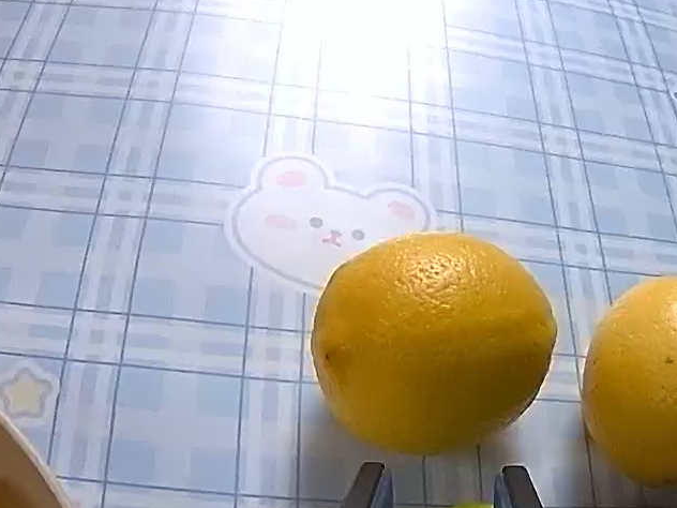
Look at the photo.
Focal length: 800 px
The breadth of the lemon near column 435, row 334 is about 2 inches.
